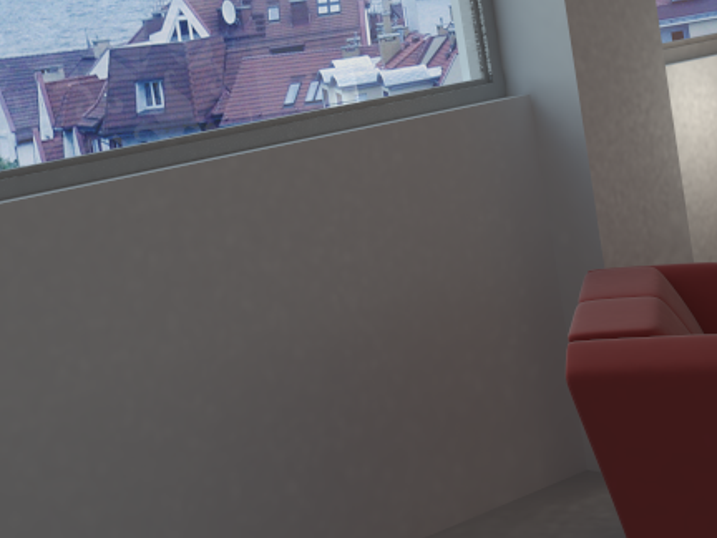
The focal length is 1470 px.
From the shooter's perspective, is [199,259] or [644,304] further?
[199,259]

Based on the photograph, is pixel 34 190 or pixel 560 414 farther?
pixel 560 414

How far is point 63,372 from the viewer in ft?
11.9

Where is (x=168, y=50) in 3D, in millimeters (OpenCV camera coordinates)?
(-514, -590, 3931)

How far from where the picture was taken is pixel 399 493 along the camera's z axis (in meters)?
4.29

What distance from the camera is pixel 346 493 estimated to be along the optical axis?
4.17 metres

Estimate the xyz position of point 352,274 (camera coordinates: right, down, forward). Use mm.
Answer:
(-18, 15, 4172)

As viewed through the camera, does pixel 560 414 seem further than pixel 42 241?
Yes

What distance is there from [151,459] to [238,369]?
341mm

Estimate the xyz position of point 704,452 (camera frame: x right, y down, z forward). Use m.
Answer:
(0.70, 0.37, 3.09)

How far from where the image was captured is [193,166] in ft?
12.6

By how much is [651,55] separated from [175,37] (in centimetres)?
156

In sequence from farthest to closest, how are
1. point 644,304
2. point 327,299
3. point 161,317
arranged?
point 327,299, point 161,317, point 644,304

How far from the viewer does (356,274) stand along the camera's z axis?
165 inches

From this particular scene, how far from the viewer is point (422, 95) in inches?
176

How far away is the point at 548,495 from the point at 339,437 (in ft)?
2.55

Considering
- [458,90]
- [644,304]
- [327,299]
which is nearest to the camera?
[644,304]

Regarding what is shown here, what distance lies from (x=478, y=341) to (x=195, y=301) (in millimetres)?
1008

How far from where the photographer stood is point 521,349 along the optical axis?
458cm

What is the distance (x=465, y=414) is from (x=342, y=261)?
65 centimetres

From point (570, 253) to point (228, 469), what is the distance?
1335mm

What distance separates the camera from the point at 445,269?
14.4 feet

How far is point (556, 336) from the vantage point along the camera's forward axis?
15.3 ft
